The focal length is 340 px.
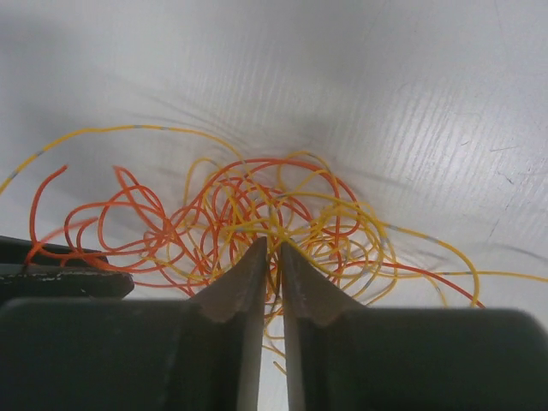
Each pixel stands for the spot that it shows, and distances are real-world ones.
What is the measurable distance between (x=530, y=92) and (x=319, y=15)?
0.105 metres

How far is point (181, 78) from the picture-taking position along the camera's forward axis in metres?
0.187

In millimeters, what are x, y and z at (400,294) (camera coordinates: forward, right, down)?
(196, 74, 49)

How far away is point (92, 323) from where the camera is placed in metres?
0.033

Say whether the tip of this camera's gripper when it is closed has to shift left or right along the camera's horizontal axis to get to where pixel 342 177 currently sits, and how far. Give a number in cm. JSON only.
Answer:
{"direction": "right", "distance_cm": 3.9}

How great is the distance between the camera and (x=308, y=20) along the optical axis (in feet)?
0.540

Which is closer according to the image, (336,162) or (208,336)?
(208,336)

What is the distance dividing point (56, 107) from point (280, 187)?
153mm

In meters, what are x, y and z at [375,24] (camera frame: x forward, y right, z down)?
(0.159, 0.048, -0.089)

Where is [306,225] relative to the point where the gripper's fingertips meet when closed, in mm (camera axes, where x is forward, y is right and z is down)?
(45, 19, -9)

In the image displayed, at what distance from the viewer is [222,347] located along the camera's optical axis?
0.155 ft

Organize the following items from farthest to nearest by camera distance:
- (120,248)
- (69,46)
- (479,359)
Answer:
(120,248) → (69,46) → (479,359)

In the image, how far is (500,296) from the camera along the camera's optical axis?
0.602 feet

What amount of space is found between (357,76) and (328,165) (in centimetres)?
4.7

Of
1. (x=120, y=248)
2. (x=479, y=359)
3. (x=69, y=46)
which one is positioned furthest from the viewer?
(x=120, y=248)

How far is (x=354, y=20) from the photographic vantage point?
0.160 m

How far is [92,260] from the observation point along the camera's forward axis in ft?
0.653

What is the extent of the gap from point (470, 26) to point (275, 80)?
0.308 ft

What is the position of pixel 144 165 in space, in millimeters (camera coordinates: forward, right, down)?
(208, -82, -28)

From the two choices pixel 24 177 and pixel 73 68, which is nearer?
pixel 73 68

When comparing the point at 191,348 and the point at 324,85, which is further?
the point at 324,85

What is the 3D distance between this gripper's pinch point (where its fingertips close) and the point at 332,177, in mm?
60

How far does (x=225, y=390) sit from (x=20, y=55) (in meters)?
0.245

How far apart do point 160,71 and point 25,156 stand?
12.1cm

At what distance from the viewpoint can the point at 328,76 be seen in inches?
6.69

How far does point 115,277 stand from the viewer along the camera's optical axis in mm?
177

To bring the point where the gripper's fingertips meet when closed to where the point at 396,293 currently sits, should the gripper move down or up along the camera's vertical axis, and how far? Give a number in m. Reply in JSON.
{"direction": "down", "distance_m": 0.031}
